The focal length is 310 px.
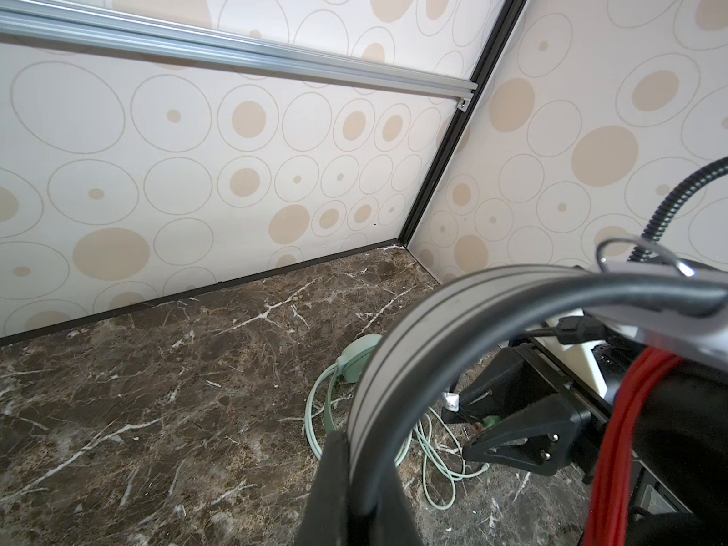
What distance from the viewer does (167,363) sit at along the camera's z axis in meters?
0.508

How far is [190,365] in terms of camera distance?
0.518 metres

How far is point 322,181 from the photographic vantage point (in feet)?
2.244

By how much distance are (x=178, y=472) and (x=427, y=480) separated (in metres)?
0.383

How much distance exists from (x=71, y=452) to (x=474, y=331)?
1.869 ft

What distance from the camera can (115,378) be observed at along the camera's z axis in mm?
469

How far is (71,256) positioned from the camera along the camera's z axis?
0.469m

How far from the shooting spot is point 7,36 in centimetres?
30.0

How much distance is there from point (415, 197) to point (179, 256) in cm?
65.1

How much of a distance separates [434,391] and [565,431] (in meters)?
0.215

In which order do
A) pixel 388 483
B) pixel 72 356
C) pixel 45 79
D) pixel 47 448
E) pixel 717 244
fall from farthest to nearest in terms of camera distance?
1. pixel 717 244
2. pixel 72 356
3. pixel 47 448
4. pixel 45 79
5. pixel 388 483

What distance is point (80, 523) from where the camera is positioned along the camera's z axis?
0.355 meters

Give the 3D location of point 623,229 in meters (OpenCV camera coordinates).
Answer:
(0.506, -0.079, 0.613)

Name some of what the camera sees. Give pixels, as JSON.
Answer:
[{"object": "mint-green headphones", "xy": [355, 360]}]

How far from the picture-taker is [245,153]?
53.6cm

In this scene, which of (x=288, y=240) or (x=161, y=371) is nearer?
(x=161, y=371)

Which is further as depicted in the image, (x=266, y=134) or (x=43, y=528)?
(x=266, y=134)

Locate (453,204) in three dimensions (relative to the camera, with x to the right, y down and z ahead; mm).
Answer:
(255, -183, 880)
